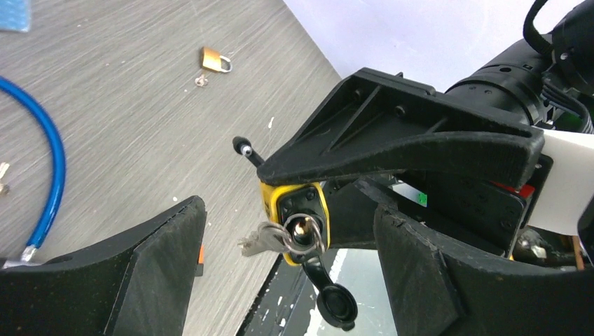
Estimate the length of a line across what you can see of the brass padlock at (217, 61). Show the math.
Physical size: about 5.9 cm
Opposite edges: (200, 56), (231, 66)
Size in the image = sqrt((231 - 200)^2 + (66 - 56)^2) = 33 px
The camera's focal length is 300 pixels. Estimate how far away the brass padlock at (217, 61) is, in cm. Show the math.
Distance = focal length * physical size / size in the image = 300 * 5.9 / 33 = 53.6 cm
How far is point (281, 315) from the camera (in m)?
0.486
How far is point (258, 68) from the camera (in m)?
0.596
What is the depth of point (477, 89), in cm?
17.4
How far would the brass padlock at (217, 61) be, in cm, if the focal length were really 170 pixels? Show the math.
Distance = focal length * physical size / size in the image = 170 * 5.9 / 33 = 30.4 cm
